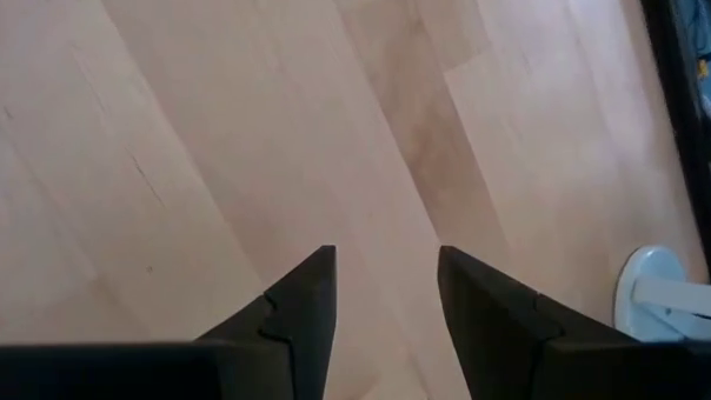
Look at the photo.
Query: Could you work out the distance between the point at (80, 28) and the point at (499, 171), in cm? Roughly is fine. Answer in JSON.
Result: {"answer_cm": 21}
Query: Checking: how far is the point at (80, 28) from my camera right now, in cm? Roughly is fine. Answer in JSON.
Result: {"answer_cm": 13}
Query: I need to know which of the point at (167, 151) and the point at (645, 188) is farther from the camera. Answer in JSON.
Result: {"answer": "point at (645, 188)"}
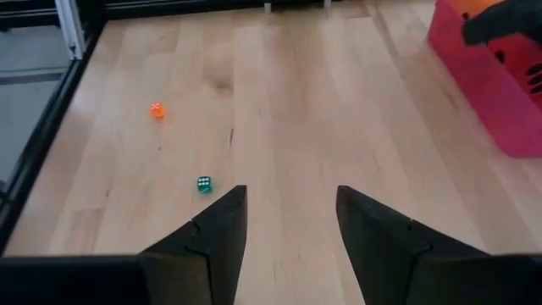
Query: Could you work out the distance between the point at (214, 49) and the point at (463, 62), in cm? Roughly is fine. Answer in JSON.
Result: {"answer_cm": 35}
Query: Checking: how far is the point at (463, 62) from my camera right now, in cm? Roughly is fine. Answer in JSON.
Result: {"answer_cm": 35}
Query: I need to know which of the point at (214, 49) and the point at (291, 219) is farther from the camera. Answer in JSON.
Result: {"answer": "point at (214, 49)"}
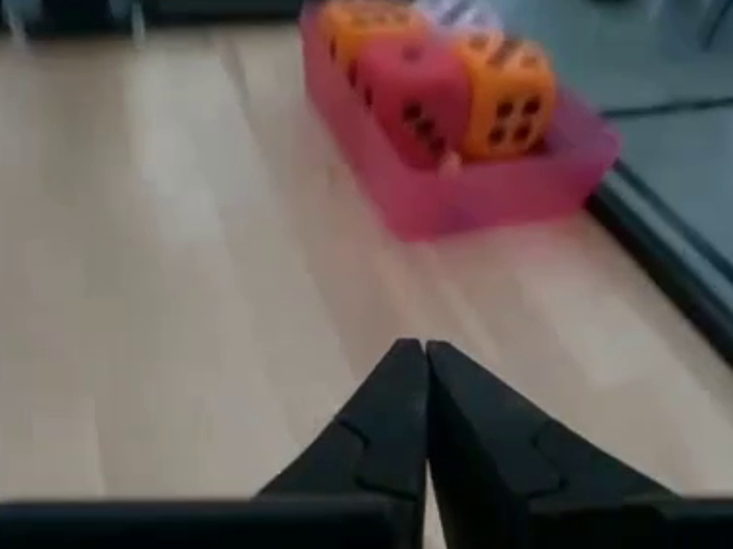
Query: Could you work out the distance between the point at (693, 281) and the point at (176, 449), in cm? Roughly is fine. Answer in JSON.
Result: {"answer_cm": 36}
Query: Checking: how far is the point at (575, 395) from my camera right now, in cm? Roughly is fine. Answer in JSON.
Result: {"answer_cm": 38}
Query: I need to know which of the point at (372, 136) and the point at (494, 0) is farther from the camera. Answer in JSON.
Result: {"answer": "point at (494, 0)"}
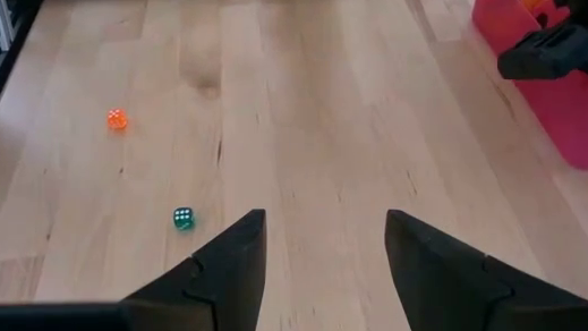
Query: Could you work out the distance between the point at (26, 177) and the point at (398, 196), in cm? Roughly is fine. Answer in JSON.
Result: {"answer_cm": 33}
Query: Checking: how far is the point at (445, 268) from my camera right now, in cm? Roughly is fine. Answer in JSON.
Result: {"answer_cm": 7}
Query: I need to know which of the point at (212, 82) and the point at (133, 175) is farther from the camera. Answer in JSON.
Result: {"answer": "point at (212, 82)"}
